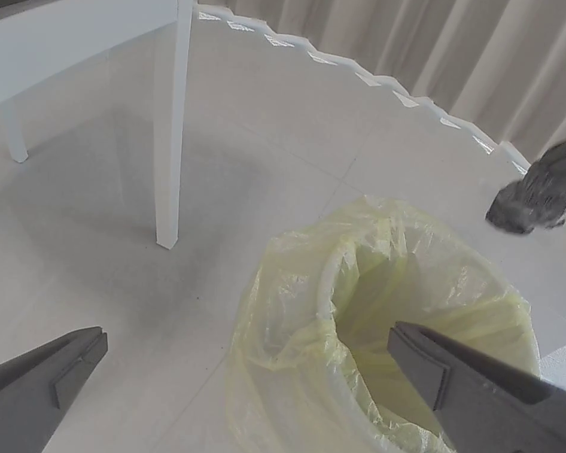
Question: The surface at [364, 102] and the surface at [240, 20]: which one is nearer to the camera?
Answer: the surface at [364, 102]

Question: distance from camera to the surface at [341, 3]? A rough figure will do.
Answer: 104cm

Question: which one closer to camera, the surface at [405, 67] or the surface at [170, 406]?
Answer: the surface at [170, 406]

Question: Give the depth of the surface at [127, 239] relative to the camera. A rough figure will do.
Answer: 49cm

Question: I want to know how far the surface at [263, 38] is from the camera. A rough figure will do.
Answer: 130cm

